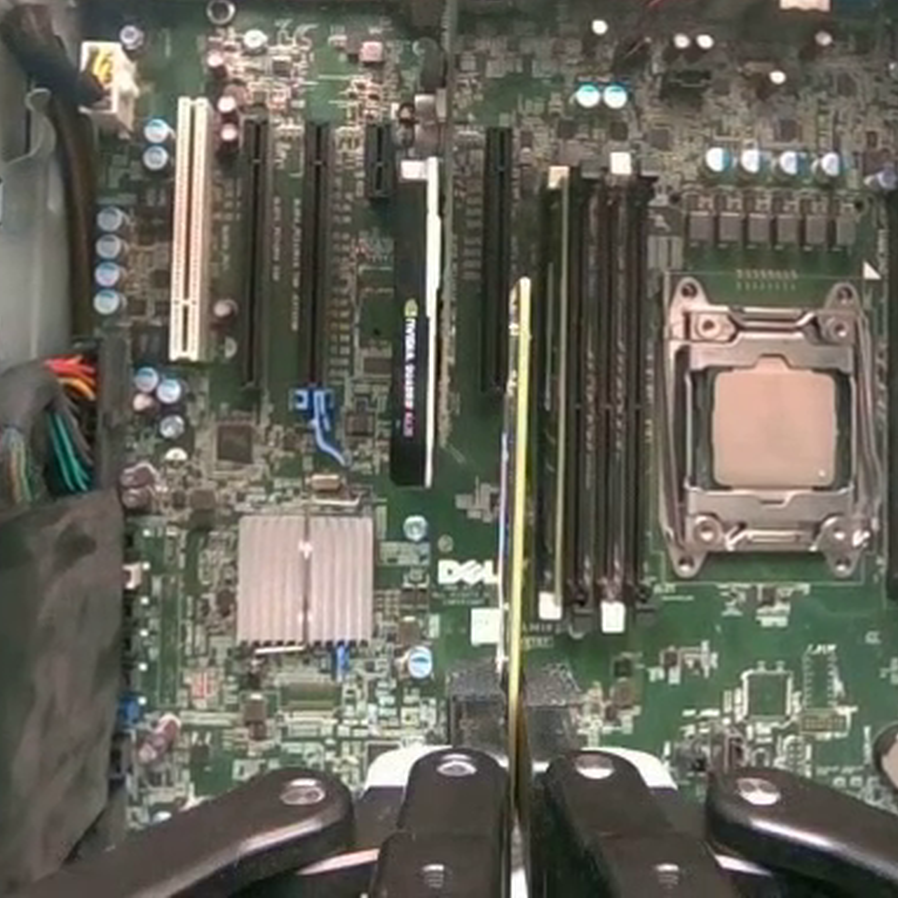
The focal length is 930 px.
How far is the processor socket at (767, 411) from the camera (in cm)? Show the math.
Real size ≈ 8.4 cm
Endpoints: (767, 308), (767, 552)
Size in the image = 552 - 308 = 244 px
Distance = focal length × real size / size in the image = 930 × 8.4 / 244 = 32.0 cm
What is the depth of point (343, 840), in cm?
10.3
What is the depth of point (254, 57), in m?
0.319
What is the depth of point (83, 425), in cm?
28.7
